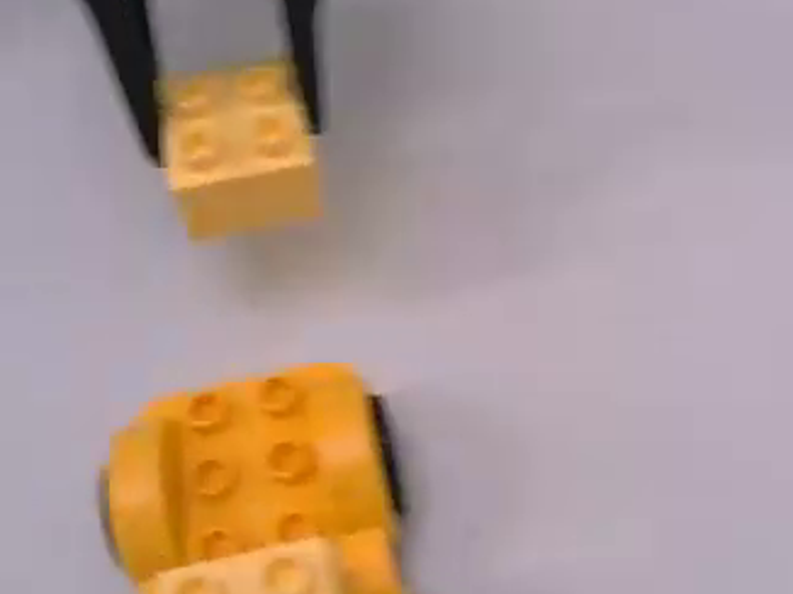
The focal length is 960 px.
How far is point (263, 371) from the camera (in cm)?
24.1
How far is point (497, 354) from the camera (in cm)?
23.7
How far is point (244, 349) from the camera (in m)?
0.245
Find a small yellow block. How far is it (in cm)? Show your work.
Location: (239, 147)
Edges: (167, 161), (309, 139)
Size in the image = sqrt((309 - 167)**2 + (161 - 139)**2) = 144 px
Actual size ~ 3.2 cm
Distance from the camera = focal length * actual size / size in the image = 960 * 3.2 / 144 = 21.3 cm
